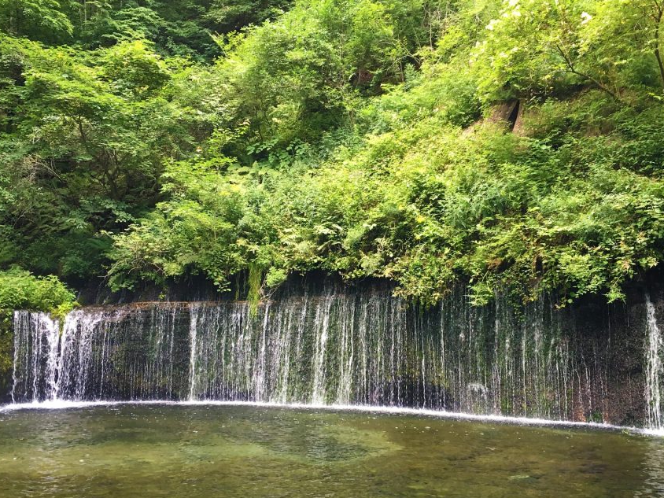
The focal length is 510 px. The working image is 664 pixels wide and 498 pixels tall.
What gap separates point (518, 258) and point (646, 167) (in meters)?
3.24

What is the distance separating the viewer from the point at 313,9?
2067 centimetres

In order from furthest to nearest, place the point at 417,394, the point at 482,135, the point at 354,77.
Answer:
1. the point at 354,77
2. the point at 482,135
3. the point at 417,394

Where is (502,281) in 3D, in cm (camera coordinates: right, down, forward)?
(349, 66, 1034)

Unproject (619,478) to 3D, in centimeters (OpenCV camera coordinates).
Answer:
(327, 261, 562)

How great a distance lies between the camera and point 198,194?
50.8ft

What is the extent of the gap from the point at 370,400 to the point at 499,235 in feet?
15.6

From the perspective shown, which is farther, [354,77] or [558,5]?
[354,77]

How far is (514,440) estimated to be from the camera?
761cm

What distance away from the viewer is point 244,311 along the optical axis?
13908 mm

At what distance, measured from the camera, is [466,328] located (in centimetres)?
1084

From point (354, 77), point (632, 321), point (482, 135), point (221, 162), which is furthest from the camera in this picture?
point (354, 77)

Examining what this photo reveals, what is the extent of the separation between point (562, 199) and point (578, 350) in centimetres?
301

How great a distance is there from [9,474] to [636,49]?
515 inches

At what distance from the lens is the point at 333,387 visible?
40.4 ft

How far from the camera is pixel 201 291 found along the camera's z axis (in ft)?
48.6

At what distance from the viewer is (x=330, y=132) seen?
63.2 ft

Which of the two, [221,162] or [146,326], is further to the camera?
[221,162]

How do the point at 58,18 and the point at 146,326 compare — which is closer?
the point at 146,326

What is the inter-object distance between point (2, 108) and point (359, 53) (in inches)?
530

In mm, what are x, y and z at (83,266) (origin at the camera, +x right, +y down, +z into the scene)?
(-7961, 571, 16910)

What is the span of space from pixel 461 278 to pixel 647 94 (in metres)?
5.76

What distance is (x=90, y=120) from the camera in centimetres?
1683
